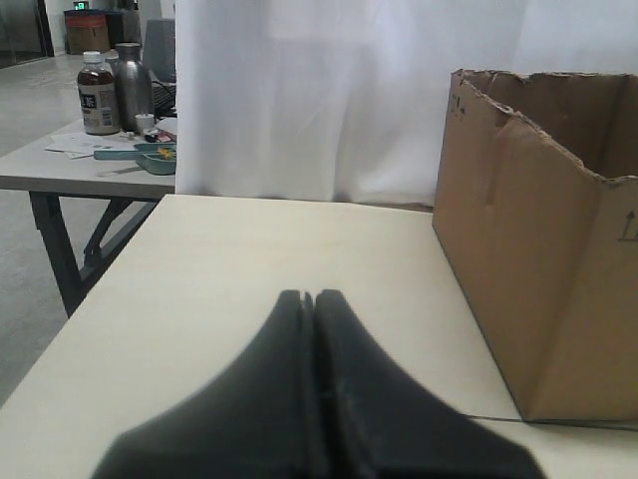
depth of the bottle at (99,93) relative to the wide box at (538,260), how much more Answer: Estimated 0.631 m.
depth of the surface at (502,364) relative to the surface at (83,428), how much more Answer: Estimated 0.059 m.
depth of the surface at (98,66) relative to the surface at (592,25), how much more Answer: Estimated 0.391 m.
